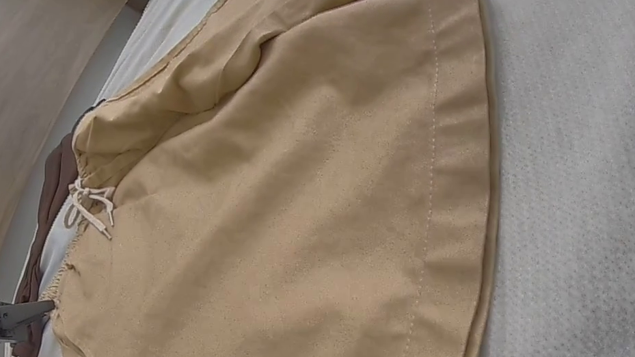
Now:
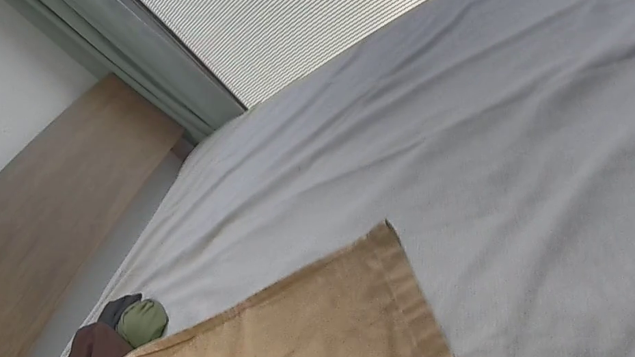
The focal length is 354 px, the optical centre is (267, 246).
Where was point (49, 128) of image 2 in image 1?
out of view
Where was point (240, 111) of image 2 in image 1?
out of view
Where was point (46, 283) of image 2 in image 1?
[21, 142]
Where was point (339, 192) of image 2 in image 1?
out of view
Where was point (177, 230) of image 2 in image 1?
[139, 50]
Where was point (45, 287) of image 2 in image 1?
[20, 146]
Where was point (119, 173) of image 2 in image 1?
[78, 29]
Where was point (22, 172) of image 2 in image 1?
out of view
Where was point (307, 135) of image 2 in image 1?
out of view
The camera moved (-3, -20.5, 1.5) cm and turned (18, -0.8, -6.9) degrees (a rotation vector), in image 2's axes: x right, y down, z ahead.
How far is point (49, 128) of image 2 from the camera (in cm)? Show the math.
Match in image 1: out of view, so can't triangulate
Estimated depth ≈ 106.2 cm
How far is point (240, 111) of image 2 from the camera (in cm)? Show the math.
Match in image 1: out of view, so can't triangulate
Estimated depth ≈ 131.9 cm
